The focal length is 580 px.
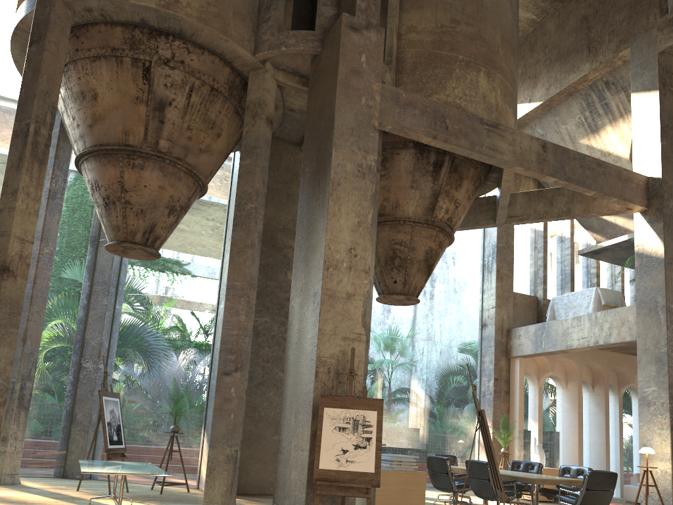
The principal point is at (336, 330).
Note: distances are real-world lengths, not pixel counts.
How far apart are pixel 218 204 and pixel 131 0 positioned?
134 feet

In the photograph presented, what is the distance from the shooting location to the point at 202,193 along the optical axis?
376 inches

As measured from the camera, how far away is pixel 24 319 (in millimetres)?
9348

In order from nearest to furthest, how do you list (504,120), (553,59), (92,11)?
(92,11) < (504,120) < (553,59)

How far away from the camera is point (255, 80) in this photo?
27.9 feet

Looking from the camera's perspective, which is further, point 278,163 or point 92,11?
point 278,163

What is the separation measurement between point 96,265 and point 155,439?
31.2 m

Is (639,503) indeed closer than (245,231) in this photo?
No

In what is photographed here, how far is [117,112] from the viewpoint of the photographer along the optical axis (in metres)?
8.06

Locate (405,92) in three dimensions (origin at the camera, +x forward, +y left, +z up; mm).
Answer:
(8802, -1047, 3629)

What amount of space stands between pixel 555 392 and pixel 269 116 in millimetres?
54182

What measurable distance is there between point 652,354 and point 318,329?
6939 mm

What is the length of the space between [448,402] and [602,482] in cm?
4844

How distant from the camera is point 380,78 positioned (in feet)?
24.8

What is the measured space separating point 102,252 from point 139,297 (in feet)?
98.0

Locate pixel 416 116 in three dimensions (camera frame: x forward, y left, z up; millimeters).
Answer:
(8824, -1220, 3277)

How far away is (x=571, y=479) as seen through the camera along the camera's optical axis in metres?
8.78

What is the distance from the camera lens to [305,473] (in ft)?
21.2

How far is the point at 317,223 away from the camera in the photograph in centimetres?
722

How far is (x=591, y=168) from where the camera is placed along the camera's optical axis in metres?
10.3

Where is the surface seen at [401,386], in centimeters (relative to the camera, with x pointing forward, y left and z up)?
(5441, -610, -524)

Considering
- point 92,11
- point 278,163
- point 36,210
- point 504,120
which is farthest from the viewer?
point 278,163

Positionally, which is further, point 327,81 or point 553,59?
point 553,59
